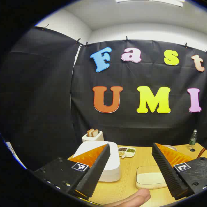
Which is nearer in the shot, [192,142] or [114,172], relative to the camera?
[114,172]

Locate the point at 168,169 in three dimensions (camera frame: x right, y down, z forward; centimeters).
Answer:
(5.1, 7.1, 4.7)

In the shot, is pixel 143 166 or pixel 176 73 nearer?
pixel 143 166

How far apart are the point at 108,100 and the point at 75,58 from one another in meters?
0.824

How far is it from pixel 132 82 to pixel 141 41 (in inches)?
26.46

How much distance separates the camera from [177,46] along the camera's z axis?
2.100 ft

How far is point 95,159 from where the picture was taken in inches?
3.51

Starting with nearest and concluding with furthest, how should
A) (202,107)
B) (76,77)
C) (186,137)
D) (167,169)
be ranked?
(167,169), (202,107), (186,137), (76,77)

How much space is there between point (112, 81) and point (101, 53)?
477 millimetres

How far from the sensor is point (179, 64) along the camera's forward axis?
26.45 inches

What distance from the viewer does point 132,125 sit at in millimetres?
863

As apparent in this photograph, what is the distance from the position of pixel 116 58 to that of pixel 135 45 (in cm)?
32.0

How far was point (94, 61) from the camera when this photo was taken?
3.443ft

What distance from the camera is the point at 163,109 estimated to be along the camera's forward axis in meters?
0.764

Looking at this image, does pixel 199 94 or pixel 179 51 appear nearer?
pixel 199 94

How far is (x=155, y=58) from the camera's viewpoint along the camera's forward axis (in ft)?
2.585

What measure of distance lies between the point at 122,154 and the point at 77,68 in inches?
46.31

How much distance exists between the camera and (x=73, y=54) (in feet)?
3.270

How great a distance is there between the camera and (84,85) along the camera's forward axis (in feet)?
3.454

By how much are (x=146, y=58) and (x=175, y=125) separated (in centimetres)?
90.4

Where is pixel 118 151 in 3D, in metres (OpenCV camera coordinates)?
(0.060, 0.301, 0.442)

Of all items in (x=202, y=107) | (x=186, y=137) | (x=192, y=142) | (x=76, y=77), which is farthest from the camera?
(x=76, y=77)

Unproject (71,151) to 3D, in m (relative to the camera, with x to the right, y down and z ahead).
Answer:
(-0.453, 0.644, 0.970)
